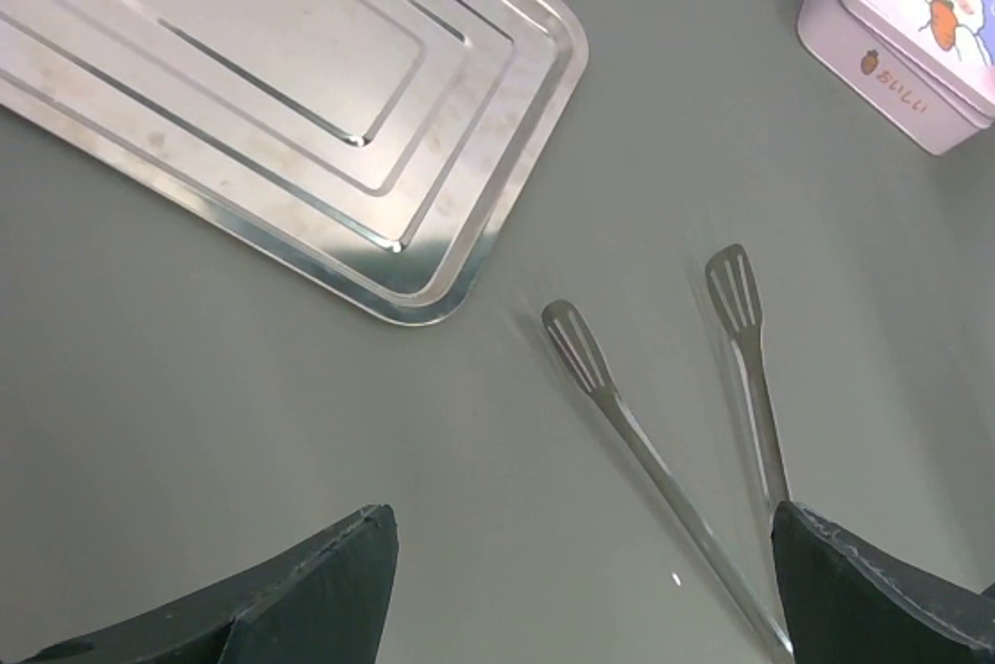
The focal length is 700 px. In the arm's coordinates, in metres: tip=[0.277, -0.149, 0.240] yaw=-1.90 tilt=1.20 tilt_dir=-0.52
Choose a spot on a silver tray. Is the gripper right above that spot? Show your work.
Silver tray: pixel (360, 138)
Spot straight below the gripper: (392, 585)
Gap right in the image ≈ -0.038 m
Gap up in the image ≈ 0.239 m
Image right, in the arm's axes = (cos(yaw), sin(yaw)) = (cos(-1.90), sin(-1.90)) = (-0.323, -0.946)
Image up, in the arm's axes = (-sin(yaw), cos(yaw)) = (0.946, -0.323)
Move = gap right × image right + gap up × image up = -0.038 × (-0.323, -0.946) + 0.239 × (0.946, -0.323) = (0.238, -0.041) m
New position = tip + move = (0.277, -0.149) + (0.238, -0.041) = (0.515, -0.190) m
Length of the move = √(0.238² + (-0.041)²) = 0.242 m
Lined up (within 0.02 m)? 0.242 ≥ 0.02, so no
